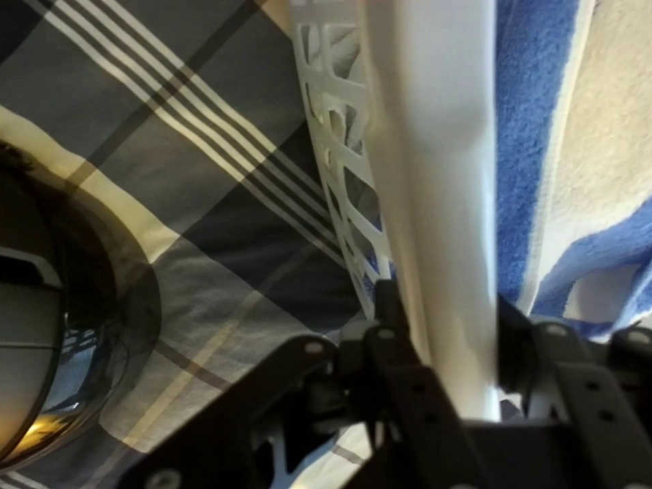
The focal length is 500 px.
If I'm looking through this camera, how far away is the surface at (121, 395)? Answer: 13.9 inches
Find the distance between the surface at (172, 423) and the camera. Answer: 15.4 inches
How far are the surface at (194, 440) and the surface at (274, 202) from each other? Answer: 11.2 inches
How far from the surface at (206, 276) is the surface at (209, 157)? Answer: 3.5 inches
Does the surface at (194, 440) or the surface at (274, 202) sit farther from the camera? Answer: The surface at (274, 202)
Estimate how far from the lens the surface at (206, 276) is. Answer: 14.7 inches
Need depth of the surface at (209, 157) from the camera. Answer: 13.8 inches
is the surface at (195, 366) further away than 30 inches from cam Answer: No
